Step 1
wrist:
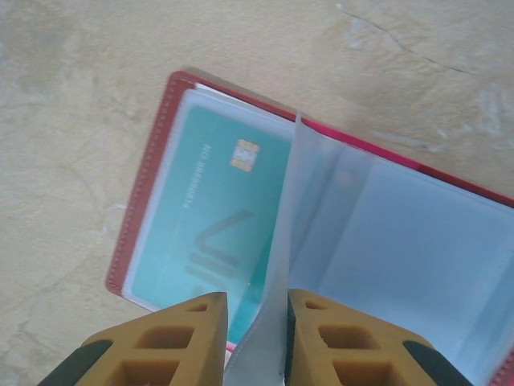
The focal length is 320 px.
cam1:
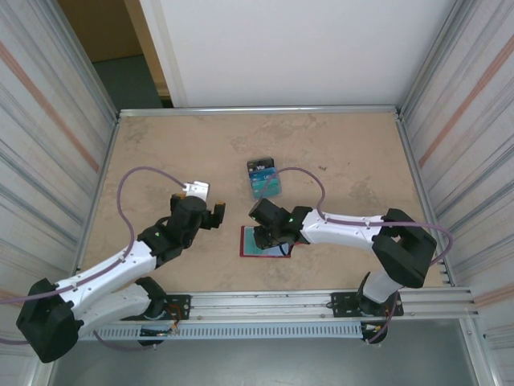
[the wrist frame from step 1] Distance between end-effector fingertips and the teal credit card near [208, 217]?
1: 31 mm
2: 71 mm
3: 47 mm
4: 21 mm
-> 3
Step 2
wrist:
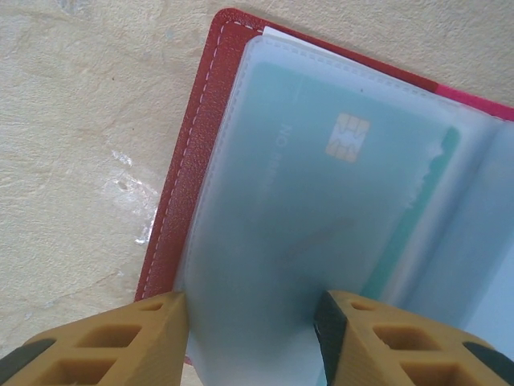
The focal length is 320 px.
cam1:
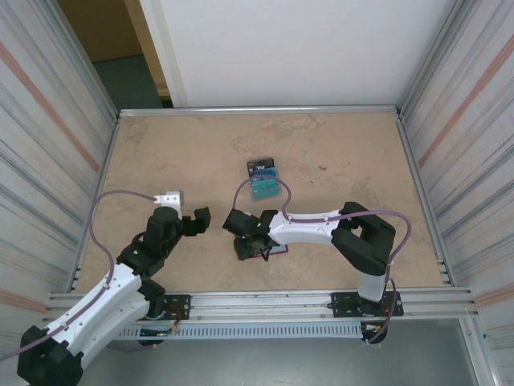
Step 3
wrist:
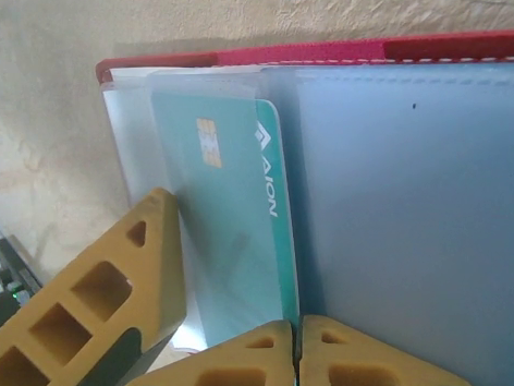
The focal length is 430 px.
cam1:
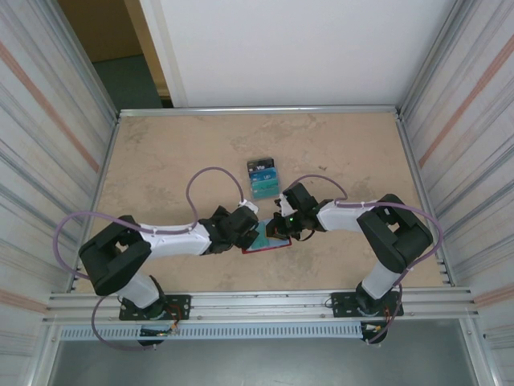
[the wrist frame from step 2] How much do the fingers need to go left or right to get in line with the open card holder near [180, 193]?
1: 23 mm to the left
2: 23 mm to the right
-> 1
